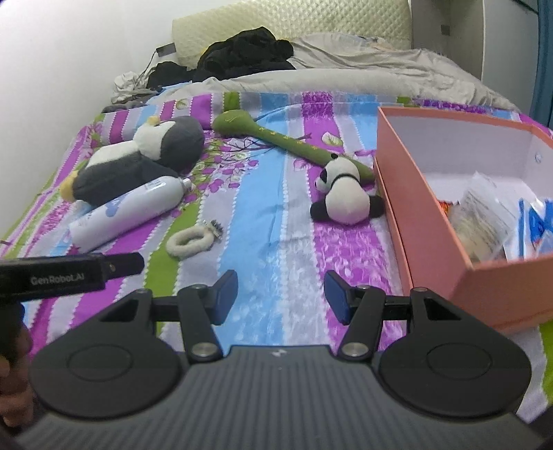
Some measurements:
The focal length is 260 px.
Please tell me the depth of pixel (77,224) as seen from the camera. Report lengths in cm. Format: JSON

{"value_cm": 32.2}

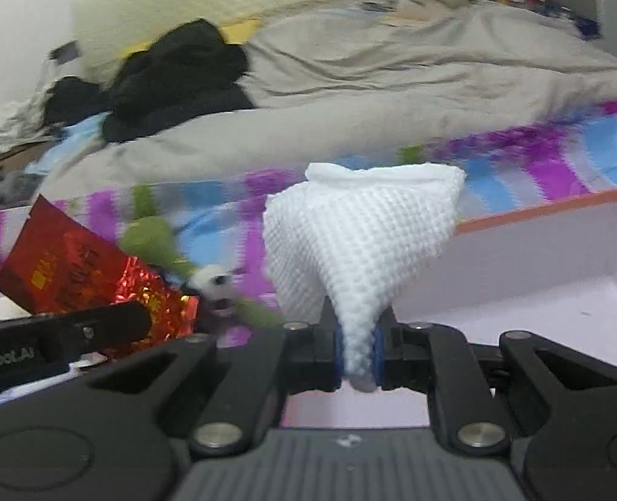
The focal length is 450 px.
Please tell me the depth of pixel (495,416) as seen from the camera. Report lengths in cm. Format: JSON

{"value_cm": 6.6}

